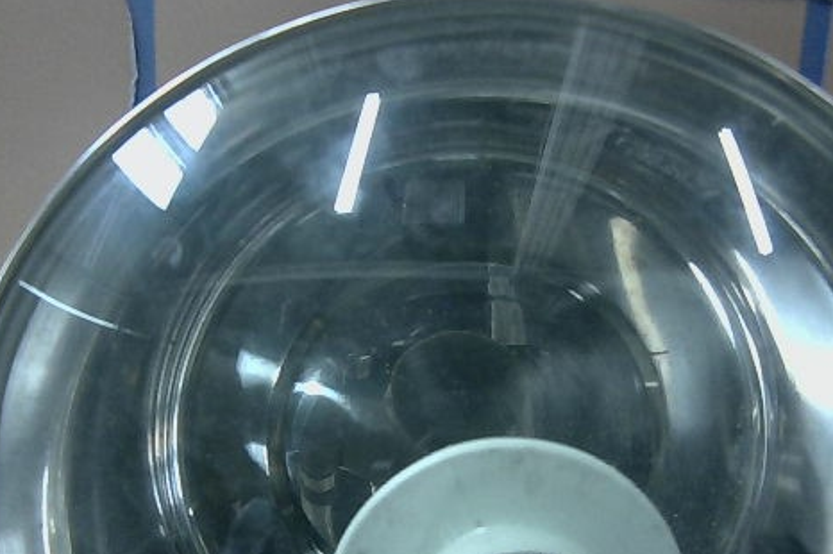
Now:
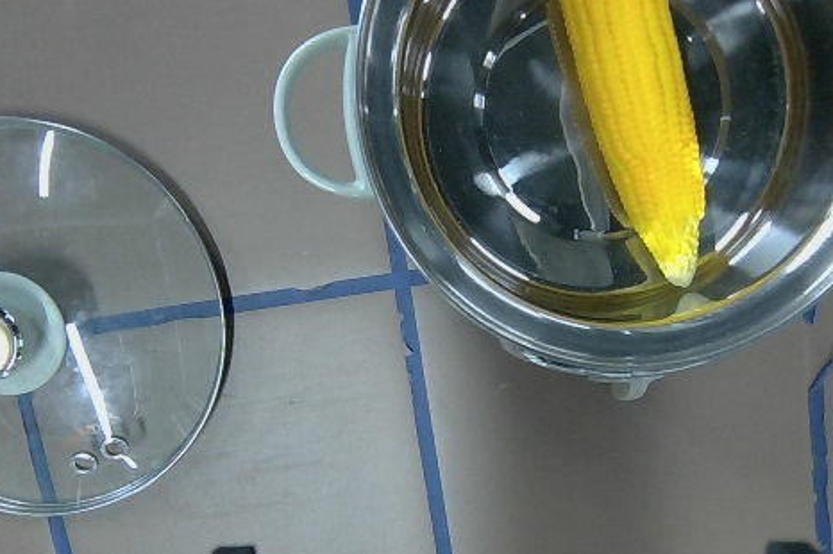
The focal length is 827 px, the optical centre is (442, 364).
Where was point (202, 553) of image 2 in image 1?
out of view
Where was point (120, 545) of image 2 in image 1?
out of view
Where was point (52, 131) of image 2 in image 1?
out of view
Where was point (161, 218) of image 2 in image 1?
out of view
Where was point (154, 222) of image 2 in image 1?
out of view
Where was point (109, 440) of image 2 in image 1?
out of view
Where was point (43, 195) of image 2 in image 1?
out of view
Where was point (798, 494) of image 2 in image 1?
out of view
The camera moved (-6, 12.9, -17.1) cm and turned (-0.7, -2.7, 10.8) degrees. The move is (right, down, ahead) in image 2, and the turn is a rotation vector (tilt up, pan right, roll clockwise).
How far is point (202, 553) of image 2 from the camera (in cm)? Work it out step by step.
In image 1: out of view, so can't triangulate
Estimated depth ≈ 51.5 cm
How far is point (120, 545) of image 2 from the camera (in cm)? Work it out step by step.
In image 1: out of view, so can't triangulate
Estimated depth ≈ 51.6 cm
